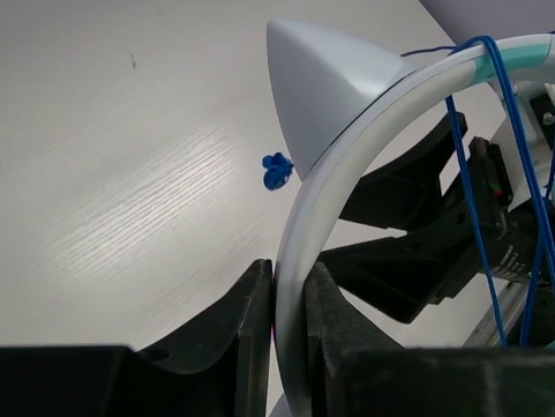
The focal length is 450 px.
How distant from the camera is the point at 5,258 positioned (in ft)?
1.38

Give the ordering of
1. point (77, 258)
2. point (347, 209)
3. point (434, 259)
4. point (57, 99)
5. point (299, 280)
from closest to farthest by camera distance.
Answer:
point (299, 280), point (434, 259), point (347, 209), point (77, 258), point (57, 99)

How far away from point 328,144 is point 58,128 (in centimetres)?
42.1

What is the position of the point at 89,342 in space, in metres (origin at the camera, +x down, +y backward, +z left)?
(0.123, -0.419, 0.172)

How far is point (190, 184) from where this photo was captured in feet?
1.63

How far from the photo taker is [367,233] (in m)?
0.55

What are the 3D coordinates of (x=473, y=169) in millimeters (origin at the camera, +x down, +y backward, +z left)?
(-23, -258, -115)

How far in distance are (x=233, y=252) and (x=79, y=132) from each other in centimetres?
20.1

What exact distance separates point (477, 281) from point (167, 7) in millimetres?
523

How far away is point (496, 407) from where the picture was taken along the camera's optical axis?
0.098ft

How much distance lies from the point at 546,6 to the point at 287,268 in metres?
0.68

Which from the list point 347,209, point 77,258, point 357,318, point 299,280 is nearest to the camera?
point 357,318

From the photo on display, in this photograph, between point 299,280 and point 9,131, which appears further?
point 9,131

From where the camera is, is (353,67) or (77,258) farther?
(77,258)

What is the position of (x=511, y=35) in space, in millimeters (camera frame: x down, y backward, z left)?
(-261, -661, -353)

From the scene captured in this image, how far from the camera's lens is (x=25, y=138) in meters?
0.46

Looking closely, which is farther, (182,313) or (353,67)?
(182,313)

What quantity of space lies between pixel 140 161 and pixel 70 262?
0.12 meters

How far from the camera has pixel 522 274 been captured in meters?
0.26

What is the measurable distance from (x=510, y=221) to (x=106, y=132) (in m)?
0.40

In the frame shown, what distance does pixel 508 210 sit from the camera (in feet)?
0.77

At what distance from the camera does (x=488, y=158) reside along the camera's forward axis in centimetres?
25.4

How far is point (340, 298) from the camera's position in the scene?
106 millimetres
